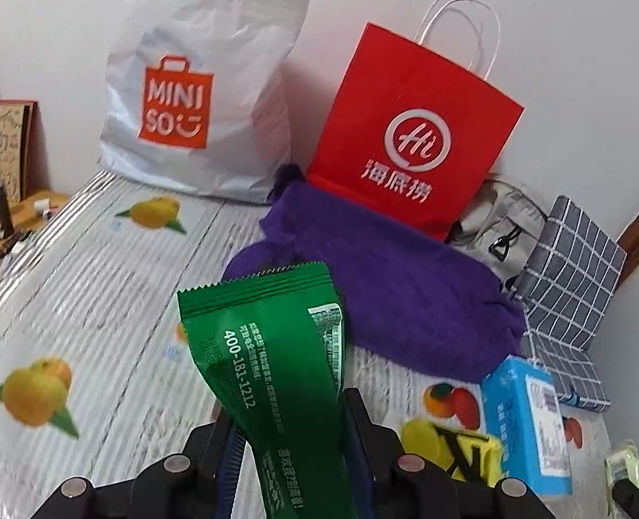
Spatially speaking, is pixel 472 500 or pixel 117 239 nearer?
pixel 472 500

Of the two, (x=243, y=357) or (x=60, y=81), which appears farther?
(x=60, y=81)

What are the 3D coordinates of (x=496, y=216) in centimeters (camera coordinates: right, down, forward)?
(27.4, -7.5, 49.0)

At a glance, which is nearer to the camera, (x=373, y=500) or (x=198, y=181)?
(x=373, y=500)

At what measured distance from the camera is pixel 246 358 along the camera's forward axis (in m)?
0.091

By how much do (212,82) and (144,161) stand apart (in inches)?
5.83

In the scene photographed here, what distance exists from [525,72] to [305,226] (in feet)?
1.483

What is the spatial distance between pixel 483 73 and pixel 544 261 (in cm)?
30.3

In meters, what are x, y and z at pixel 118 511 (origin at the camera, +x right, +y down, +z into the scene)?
(-0.044, 0.054, 0.051)

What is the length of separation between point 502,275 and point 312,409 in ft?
1.675

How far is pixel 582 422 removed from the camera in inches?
15.50

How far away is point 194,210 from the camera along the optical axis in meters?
0.396

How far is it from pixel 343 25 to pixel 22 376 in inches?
22.16

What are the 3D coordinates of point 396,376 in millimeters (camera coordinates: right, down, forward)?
(78, 115, 327)

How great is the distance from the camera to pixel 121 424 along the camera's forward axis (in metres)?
0.198

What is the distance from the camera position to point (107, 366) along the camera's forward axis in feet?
0.739

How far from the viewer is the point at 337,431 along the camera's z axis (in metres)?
0.095

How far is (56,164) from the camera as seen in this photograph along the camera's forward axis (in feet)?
1.822

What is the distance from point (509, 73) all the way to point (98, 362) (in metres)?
0.657

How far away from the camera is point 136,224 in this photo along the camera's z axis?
13.65 inches

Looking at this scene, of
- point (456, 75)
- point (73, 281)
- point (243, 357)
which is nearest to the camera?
point (243, 357)

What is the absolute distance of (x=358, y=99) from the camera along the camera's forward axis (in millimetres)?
394

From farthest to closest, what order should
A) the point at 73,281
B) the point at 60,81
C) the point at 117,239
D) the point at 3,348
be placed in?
the point at 60,81
the point at 117,239
the point at 73,281
the point at 3,348
